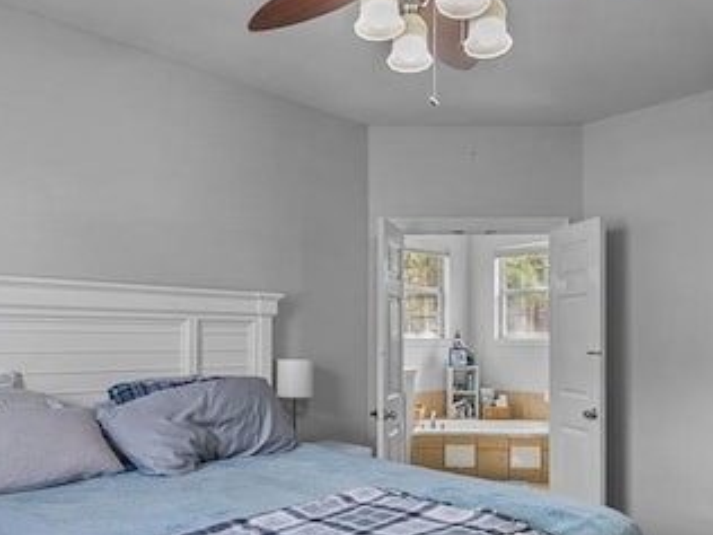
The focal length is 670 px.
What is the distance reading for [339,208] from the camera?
12.9ft

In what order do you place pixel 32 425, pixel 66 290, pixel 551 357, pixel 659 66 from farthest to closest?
pixel 551 357
pixel 659 66
pixel 66 290
pixel 32 425

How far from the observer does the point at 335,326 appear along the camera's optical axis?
3.82 meters

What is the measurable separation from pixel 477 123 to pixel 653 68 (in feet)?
3.46

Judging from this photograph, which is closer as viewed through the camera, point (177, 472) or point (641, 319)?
point (177, 472)

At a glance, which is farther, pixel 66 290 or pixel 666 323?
pixel 666 323

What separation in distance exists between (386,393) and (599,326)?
4.13 feet

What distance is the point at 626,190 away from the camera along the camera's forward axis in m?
3.95

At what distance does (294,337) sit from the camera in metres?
3.64

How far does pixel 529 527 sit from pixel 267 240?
2355 mm

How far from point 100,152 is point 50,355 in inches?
35.4

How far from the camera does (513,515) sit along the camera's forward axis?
66.5 inches

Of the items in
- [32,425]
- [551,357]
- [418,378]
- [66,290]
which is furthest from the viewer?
[418,378]

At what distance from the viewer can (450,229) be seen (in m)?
4.07

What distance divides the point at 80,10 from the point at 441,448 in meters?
4.22

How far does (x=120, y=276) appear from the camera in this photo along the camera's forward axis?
2995 millimetres

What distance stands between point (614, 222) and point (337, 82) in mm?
1828

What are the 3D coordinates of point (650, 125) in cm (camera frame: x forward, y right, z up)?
(385, 167, 79)

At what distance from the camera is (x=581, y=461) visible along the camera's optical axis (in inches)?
147

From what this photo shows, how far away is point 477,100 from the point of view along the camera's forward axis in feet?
12.2

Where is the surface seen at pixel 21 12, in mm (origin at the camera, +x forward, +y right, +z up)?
(2826, -1335, 1004)

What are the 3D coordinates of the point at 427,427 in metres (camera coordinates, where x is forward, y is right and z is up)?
(5.86, 0.64, -1.44)

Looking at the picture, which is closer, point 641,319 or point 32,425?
point 32,425
